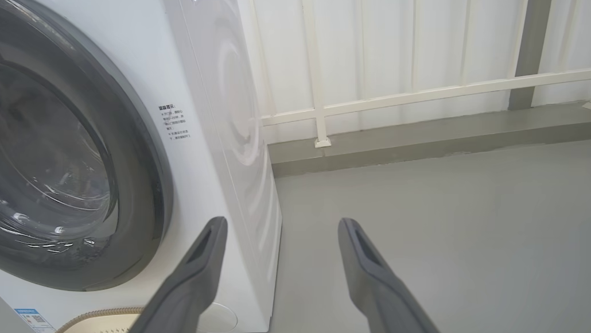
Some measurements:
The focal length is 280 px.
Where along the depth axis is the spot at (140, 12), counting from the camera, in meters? Depth: 0.328 m.
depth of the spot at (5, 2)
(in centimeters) 28.9 cm, roughly.
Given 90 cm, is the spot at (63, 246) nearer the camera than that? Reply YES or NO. YES.
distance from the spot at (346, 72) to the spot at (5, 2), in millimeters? 1224 mm
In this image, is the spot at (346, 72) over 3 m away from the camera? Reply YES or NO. NO.
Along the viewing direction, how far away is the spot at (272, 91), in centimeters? Depth: 139.4 cm.
